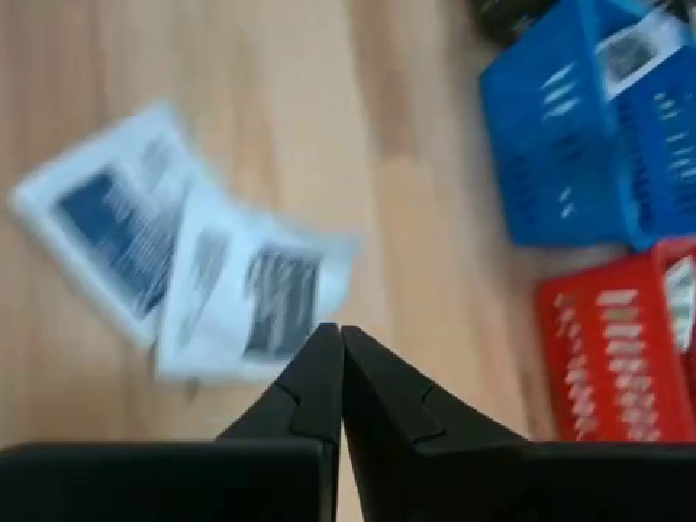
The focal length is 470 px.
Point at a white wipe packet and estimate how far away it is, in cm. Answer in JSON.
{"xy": [99, 202], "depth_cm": 12.6}
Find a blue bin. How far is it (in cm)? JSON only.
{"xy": [615, 168], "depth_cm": 17.9}
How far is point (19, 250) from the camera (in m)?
0.114
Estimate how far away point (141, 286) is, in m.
0.128
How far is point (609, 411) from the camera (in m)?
0.203
